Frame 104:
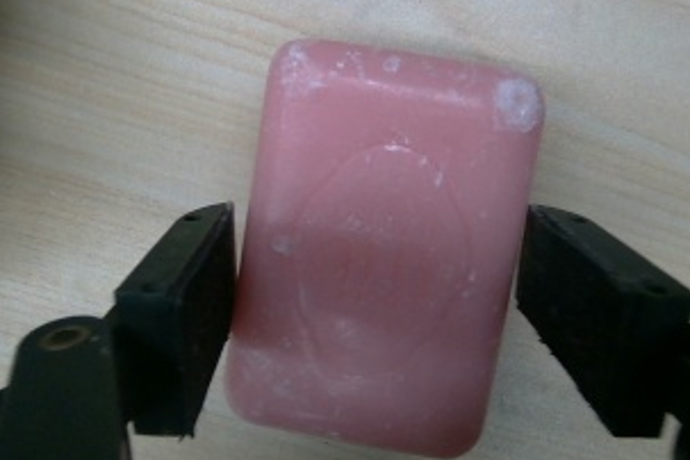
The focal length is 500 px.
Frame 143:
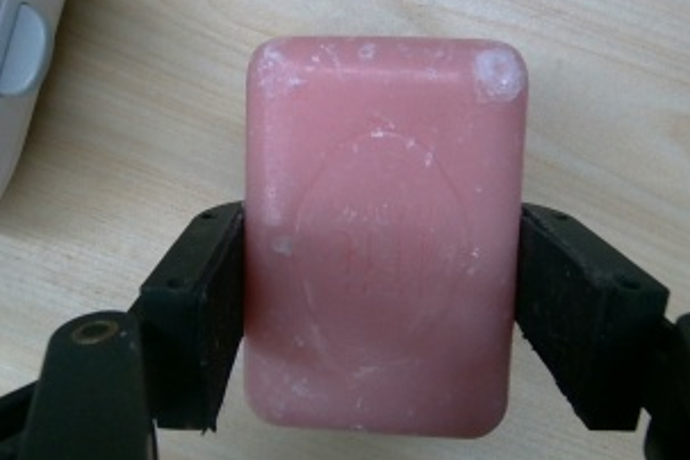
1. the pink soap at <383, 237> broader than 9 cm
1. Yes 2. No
2.
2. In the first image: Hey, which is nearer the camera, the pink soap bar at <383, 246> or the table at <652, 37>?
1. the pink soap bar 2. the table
1.
